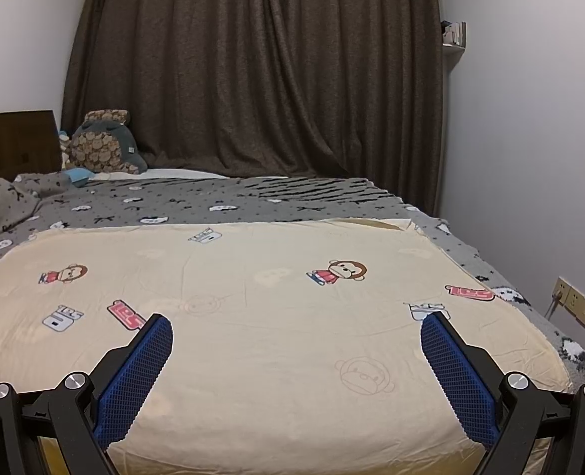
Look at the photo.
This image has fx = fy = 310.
The camera is separated from the point at 367,380 by 33 centimetres.
The distance between the lens and the point at 506,89 is 121 centimetres.
In this image, the depth of the point at 190,158 is roughly 178 centimetres.
The segment joining the point at 59,101 and the point at 189,169 has a length of 112 centimetres.
Relative to the camera, the point at 159,9 sits at a depth of 144 centimetres.
In camera coordinates, the point at 59,101 has a depth of 150 centimetres.
